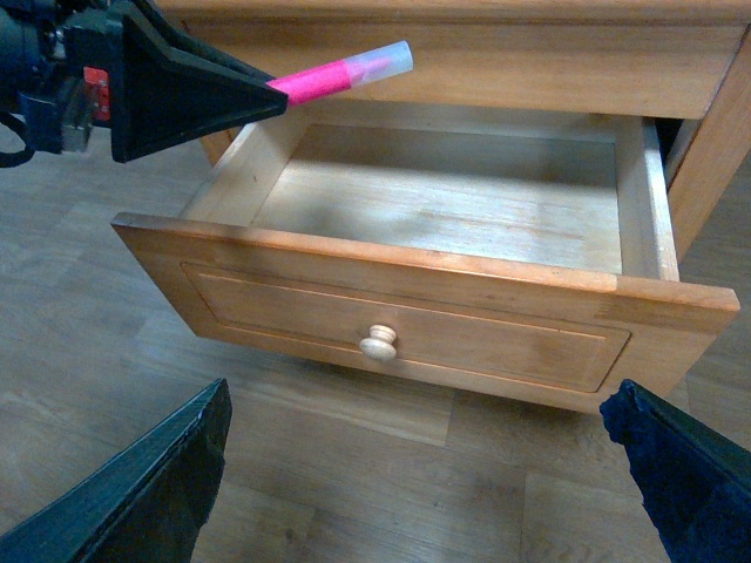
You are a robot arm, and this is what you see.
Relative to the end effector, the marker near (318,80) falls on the left.
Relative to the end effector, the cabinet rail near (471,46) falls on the right.
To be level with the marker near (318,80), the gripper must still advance 18.8 centimeters.
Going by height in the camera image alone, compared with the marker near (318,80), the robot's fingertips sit lower.
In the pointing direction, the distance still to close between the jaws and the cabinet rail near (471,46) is 27.6 centimeters.
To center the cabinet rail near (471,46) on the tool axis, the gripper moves 5.5 centimeters right and 5.4 centimeters up.
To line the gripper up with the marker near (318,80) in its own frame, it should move 3.8 centimeters left and 4.2 centimeters up.
